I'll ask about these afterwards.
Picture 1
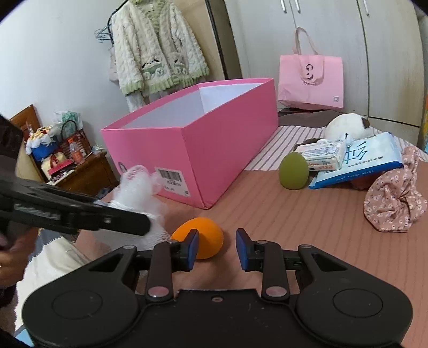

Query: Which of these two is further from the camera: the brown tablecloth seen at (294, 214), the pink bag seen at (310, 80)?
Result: pink bag
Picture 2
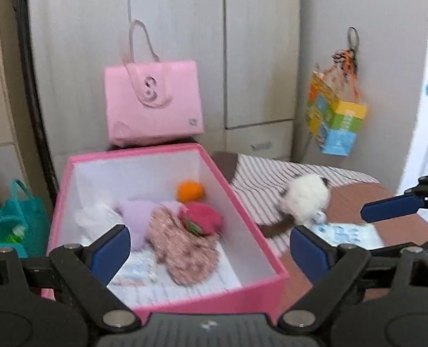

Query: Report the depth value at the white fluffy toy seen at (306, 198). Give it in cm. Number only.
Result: 44.7
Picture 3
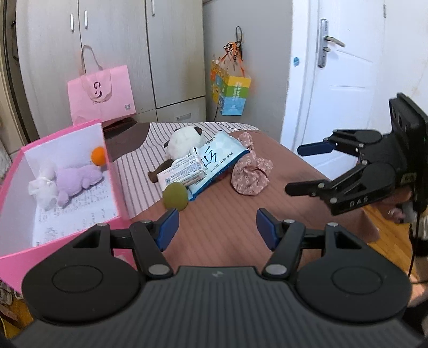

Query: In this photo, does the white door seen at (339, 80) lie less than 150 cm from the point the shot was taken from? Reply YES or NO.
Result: YES
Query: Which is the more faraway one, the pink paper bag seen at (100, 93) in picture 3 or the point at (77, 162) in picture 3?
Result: pink paper bag seen at (100, 93) in picture 3
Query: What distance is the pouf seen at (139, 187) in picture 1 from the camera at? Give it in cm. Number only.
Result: 16.9
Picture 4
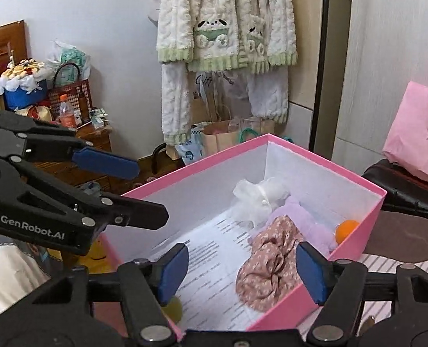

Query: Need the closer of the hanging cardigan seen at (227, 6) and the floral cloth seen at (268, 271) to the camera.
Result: floral cloth
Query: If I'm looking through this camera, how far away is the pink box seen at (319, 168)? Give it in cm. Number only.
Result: 38.3
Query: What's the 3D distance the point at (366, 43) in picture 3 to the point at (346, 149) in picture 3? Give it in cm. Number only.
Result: 106.4
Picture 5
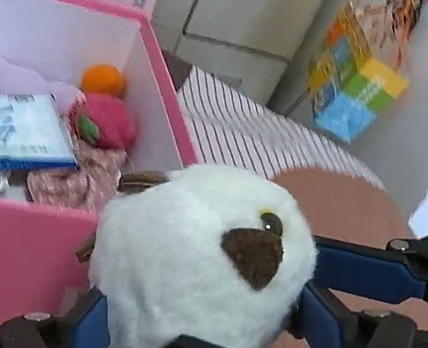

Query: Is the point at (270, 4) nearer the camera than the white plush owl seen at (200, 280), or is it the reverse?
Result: white plush owl seen at (200, 280)
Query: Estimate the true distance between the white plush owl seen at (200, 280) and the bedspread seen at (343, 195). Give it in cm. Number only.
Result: 47.4
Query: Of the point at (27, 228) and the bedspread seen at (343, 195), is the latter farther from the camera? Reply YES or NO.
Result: YES
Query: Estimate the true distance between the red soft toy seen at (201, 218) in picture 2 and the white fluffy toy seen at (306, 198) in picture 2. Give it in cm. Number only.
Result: 16.3
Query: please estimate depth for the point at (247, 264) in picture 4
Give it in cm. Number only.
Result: 31.4
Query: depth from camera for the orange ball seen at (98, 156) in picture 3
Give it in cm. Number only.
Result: 35.6
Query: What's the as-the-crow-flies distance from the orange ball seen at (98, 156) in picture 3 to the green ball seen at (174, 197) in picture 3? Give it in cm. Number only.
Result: 20.0
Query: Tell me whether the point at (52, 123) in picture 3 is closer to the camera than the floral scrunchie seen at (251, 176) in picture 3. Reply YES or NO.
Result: NO
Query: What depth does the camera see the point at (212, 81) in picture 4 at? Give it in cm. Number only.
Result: 157.7
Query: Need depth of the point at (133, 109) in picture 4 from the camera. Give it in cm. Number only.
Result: 158.7
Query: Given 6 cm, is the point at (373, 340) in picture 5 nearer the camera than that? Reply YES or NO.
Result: NO
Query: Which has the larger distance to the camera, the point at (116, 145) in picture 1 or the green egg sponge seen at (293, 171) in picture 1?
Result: point at (116, 145) in picture 1
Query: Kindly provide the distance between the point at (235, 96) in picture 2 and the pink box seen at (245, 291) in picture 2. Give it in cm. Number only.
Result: 105.8
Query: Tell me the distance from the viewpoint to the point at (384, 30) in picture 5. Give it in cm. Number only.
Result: 97.5
